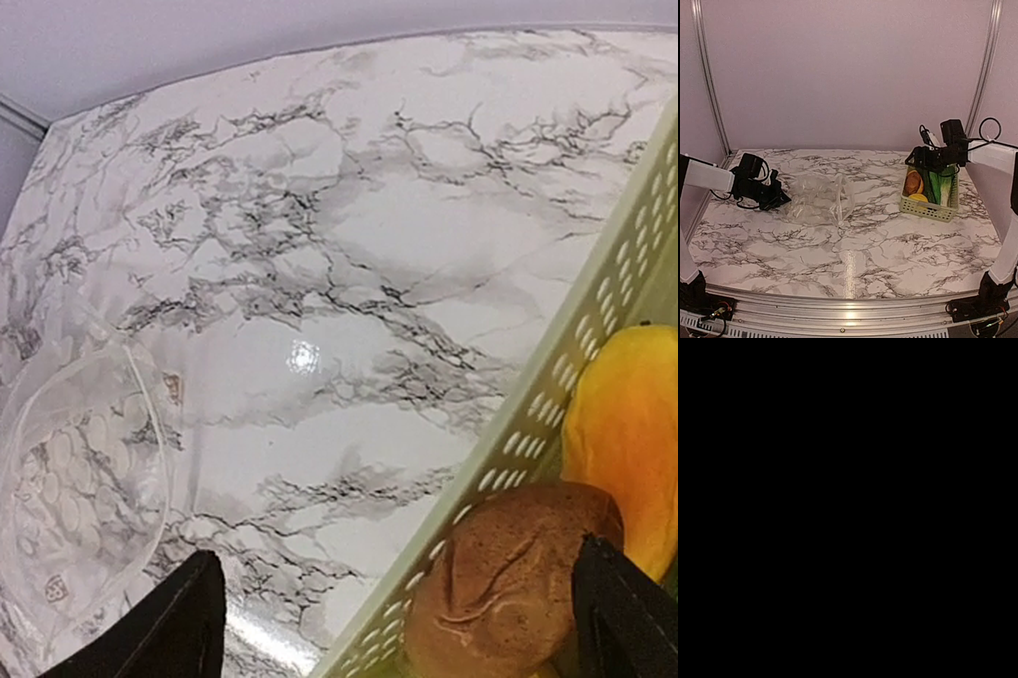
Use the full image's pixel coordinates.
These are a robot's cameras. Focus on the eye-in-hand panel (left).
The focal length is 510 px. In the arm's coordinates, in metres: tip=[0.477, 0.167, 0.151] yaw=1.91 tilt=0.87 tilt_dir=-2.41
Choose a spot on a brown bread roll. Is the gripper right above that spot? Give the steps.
Brown bread roll: pixel (511, 576)
Going straight down, the gripper lands at: (460, 552)
Error right in the picture ≈ 0.015 m
Error up in the picture ≈ -0.008 m
Picture right, in the arm's axes = (cos(yaw), sin(yaw)) = (cos(1.91), sin(1.91)) = (-0.333, 0.943)
Picture up, in the arm's axes = (-sin(yaw), cos(yaw)) = (-0.943, -0.333)
Move = error right · picture right + error up · picture up = 0.015 · (-0.333, 0.943) + (-0.008) · (-0.943, -0.333) = (0.003, 0.017) m
New position = tip + move = (0.477, 0.167) + (0.003, 0.017) = (0.480, 0.184) m
Length of the move = √(0.003² + 0.017²) = 0.017 m
Lined up (within 0.02 m)? 0.017 < 0.02, so yes
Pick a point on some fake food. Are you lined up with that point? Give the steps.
Fake food: pixel (636, 430)
Going straight down, the gripper lands at: (460, 552)
Error right in the picture ≈ 0.053 m
Error up in the picture ≈ 0.033 m
Picture right, in the arm's axes = (cos(yaw), sin(yaw)) = (cos(1.91), sin(1.91)) = (-0.333, 0.943)
Picture up, in the arm's axes = (-sin(yaw), cos(yaw)) = (-0.943, -0.333)
Move = error right · picture right + error up · picture up = 0.053 · (-0.333, 0.943) + 0.033 · (-0.943, -0.333) = (-0.049, 0.039) m
New position = tip + move = (0.477, 0.167) + (-0.049, 0.039) = (0.428, 0.206) m
Length of the move = √((-0.049)² + 0.039²) = 0.063 m
Lined up (within 0.02 m)? 0.063 ≥ 0.02, so no
